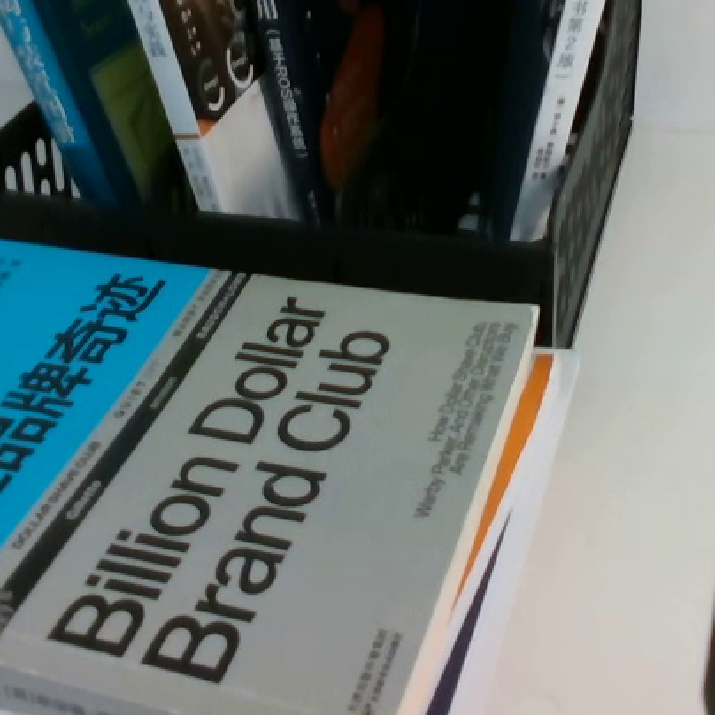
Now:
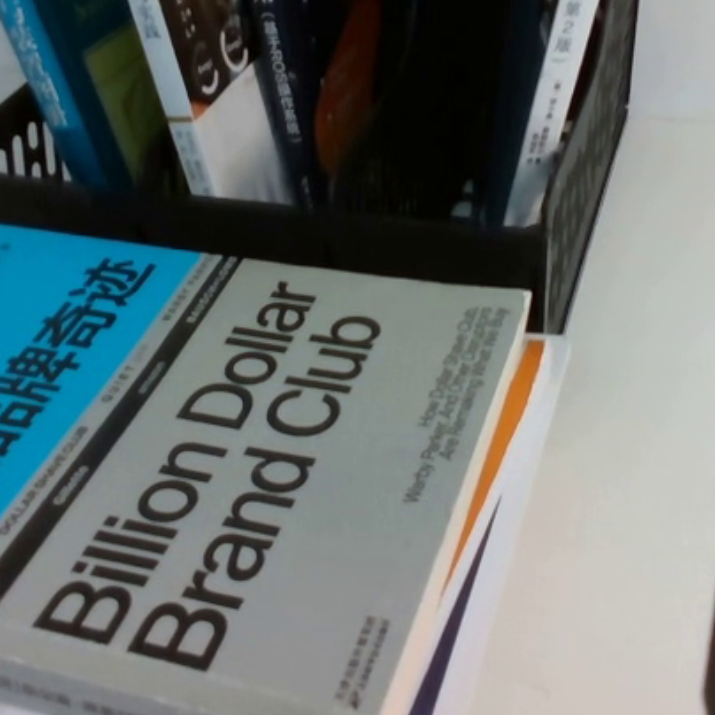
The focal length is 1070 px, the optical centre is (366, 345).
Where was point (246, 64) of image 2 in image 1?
[252, 81]
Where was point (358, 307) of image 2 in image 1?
[367, 322]
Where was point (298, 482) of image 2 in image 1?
[309, 496]
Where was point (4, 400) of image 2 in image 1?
[17, 416]
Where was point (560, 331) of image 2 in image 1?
[568, 345]
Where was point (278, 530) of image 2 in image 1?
[290, 543]
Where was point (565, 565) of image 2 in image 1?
[573, 576]
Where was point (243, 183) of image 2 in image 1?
[250, 198]
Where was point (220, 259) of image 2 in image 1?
[229, 275]
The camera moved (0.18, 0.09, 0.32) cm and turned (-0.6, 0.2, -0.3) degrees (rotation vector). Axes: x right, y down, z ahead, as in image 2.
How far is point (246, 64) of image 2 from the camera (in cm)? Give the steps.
Match in image 1: (252, 81)
Lens distortion: small
With the camera's turn undone = (252, 81) rotated by (0.6, -0.2, 0.3) degrees = (249, 68)
Disparity in y = 68 − 64 = 4 px, too small to triangulate
Estimated depth ≈ 46.2 cm
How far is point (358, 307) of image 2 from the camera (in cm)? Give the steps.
Match in image 1: (367, 322)
Lens distortion: small
With the camera's turn undone = (367, 322) rotated by (0.6, -0.2, 0.3) degrees = (363, 311)
Disparity in x = 363 − 358 = 5 px, too small to triangulate
Estimated depth ≈ 37.3 cm
